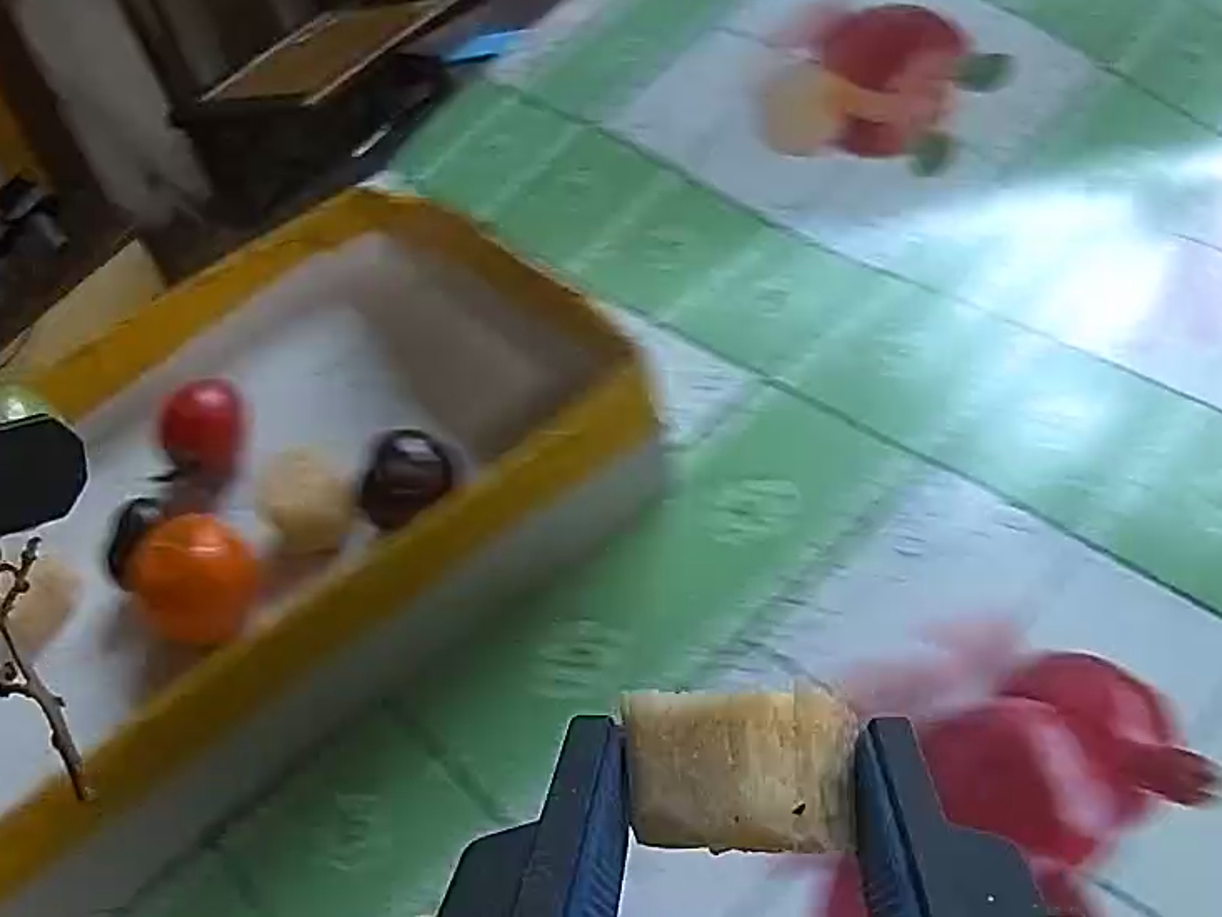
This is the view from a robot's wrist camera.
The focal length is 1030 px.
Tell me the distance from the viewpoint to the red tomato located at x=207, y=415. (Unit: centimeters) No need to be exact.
Around 29 centimeters.
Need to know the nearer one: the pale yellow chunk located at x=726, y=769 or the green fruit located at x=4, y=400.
The pale yellow chunk.
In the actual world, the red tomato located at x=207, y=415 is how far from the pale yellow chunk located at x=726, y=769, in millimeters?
Estimated: 245 millimeters.
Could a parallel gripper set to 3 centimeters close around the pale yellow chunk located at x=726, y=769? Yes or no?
yes
